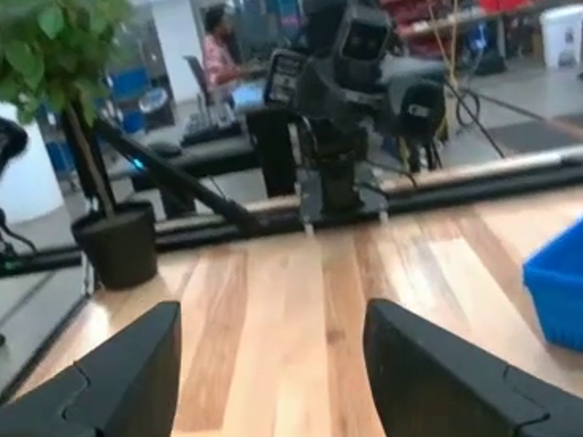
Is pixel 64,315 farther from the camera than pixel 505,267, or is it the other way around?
Pixel 64,315
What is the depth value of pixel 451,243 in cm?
Roughly 64.6cm
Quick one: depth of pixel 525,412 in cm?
Roughly 6.5cm
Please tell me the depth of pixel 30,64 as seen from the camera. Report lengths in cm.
Roughly 54.5cm
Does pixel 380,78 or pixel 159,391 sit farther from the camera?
Pixel 380,78
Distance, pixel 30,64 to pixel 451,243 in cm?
Roughly 53.1cm
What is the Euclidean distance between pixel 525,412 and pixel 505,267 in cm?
Roughly 54.5cm
